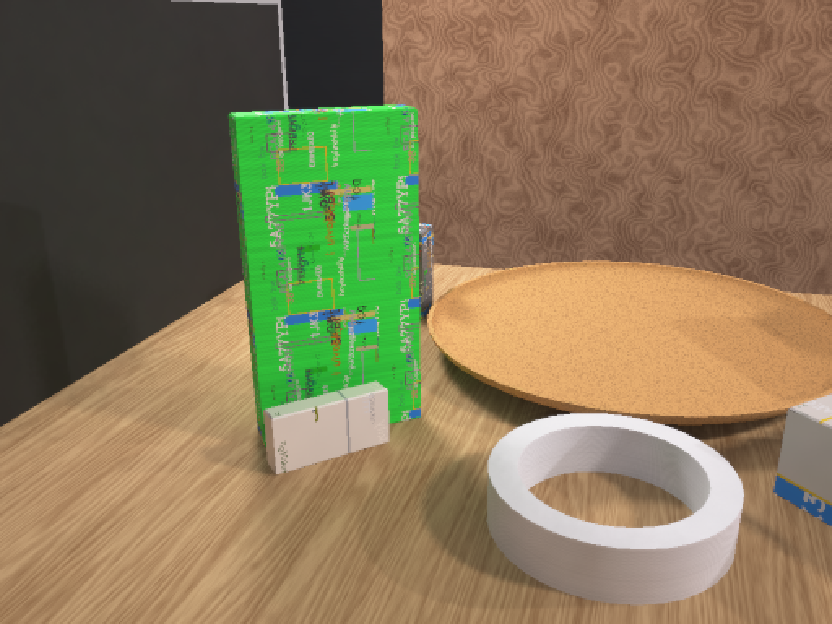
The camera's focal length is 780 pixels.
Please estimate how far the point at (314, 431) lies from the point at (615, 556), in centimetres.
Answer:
15.1
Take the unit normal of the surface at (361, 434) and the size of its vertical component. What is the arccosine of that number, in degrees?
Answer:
90
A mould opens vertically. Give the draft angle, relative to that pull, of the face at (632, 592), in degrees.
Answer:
0
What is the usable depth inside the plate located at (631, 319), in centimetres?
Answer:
1.4
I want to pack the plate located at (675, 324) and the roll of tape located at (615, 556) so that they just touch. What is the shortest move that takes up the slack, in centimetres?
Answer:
1.3
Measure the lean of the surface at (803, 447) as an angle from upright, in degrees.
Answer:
0
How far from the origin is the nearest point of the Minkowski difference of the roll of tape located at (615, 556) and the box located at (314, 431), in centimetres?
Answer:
6.4
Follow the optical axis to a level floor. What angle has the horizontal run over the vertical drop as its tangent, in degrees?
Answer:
70
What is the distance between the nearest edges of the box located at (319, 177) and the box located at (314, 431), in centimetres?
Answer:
0.6
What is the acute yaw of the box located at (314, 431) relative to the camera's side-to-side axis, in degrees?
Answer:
30
